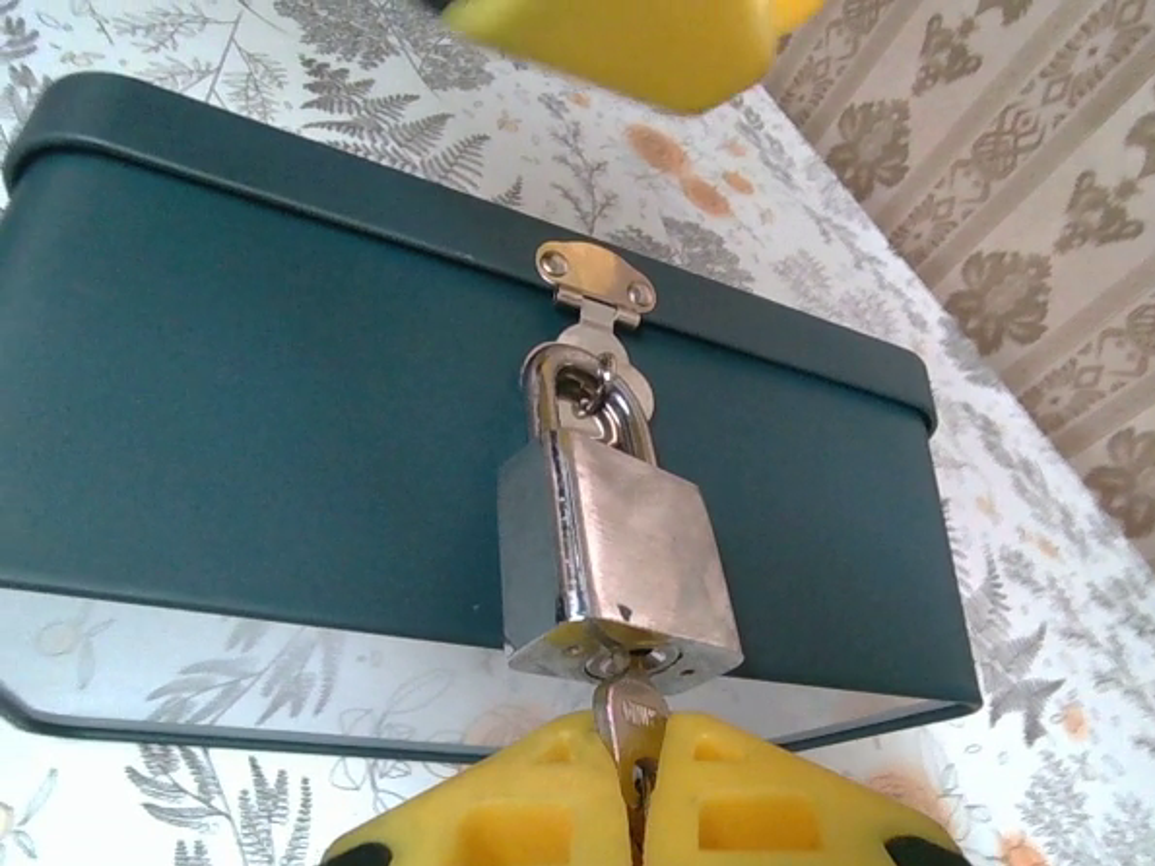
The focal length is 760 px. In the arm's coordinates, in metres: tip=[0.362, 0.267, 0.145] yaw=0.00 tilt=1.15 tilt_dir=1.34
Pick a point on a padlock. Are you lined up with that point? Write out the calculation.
Padlock: pixel (610, 558)
Going straight down, the gripper lands at: (636, 754)
Offset right in the picture ≈ -0.012 m
Offset up in the picture ≈ 0.014 m
Picture right, in the arm's axes = (cos(yaw), sin(yaw)) = (cos(0.00), sin(0.00)) = (1.000, 0.000)
Picture up, in the arm's axes = (-sin(yaw), cos(yaw)) = (0.000, 1.000)
Move = offset right * picture right + offset up * picture up = -0.012 * (1.000, 0.000) + 0.014 * (0.000, 1.000) = (-0.012, 0.014) m
New position = tip + move = (0.362, 0.267) + (-0.012, 0.014) = (0.350, 0.281) m
Length of the move = sqrt((-0.012)^2 + 0.014^2) = 0.018 m
Lined up (within 0.02 m)? 0.018 < 0.02, so yes
